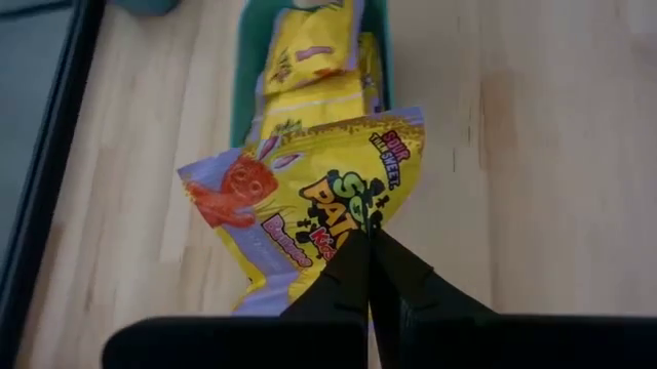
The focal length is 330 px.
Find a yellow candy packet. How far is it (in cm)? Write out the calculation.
Pixel: (313, 185)
Endpoints: (223, 243), (419, 170)
Size in pixels = √((419 - 223)² + (243 - 170)²) = 209 px
Actual size ≈ 7.5 cm
Depth = focal length · actual size / size in pixels = 330 · 7.5 / 209 = 11.8 cm
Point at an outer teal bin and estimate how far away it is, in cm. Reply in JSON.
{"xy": [249, 40], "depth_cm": 23.5}
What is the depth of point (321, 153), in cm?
11.4
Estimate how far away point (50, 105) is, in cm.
32.8
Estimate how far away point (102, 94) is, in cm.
33.8
